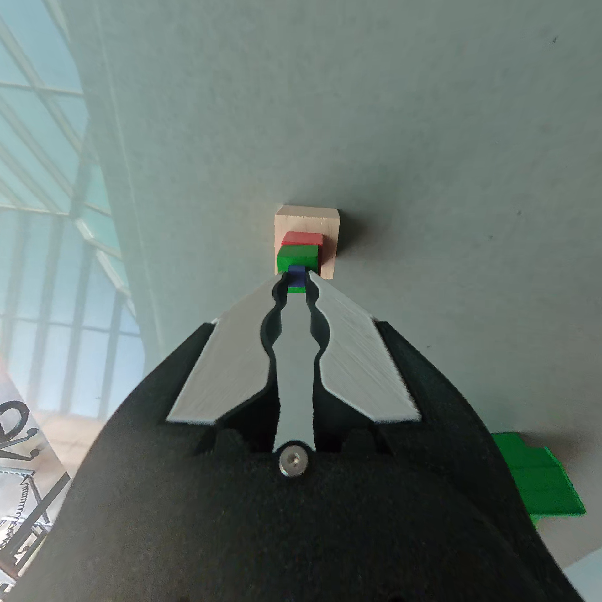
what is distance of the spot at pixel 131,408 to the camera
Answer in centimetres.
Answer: 6.6
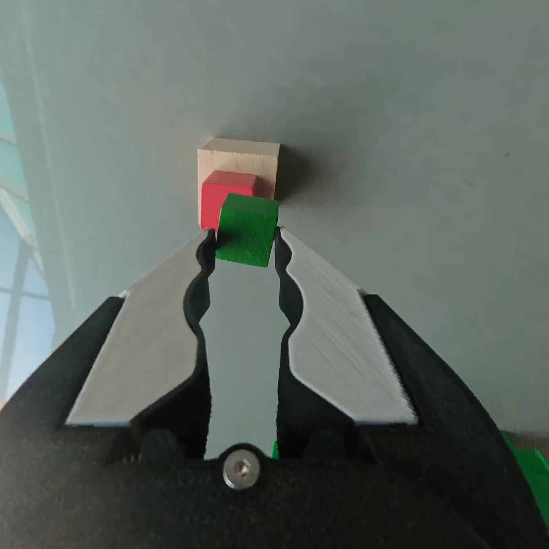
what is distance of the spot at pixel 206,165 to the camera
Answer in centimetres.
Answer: 19.9
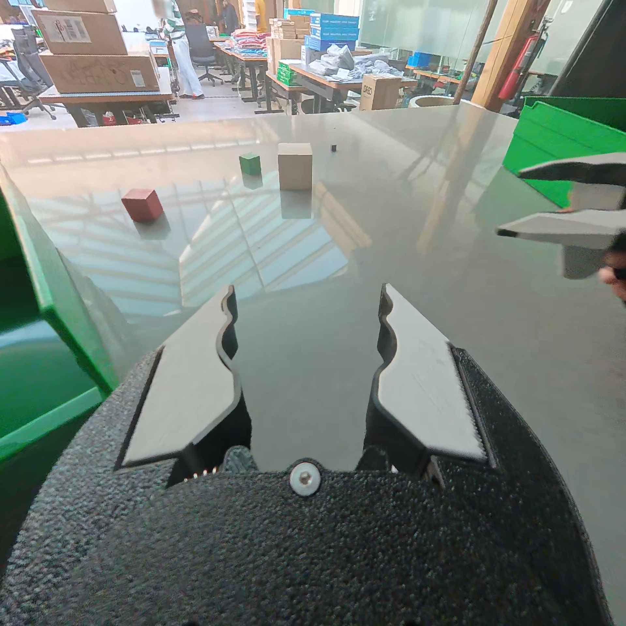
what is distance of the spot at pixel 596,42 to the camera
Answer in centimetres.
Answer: 70.7
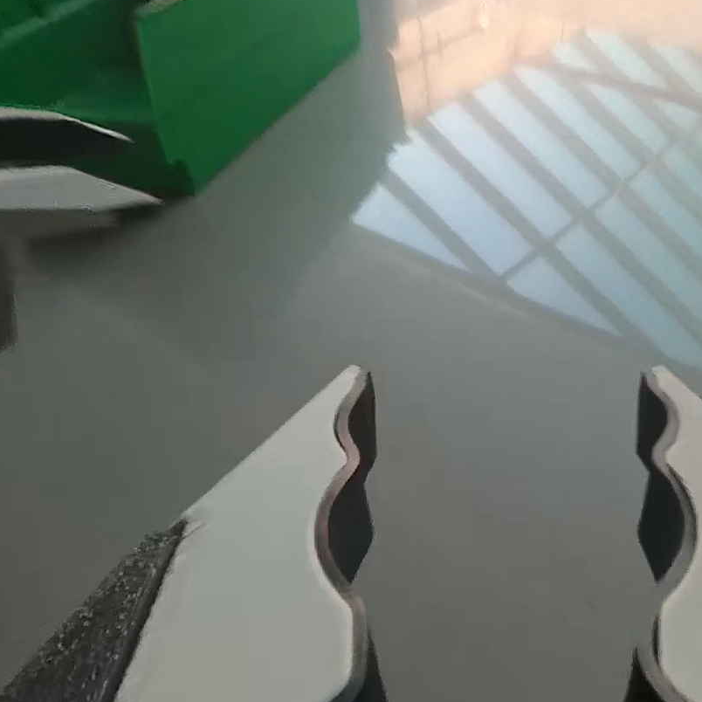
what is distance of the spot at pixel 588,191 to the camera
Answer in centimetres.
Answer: 42.1
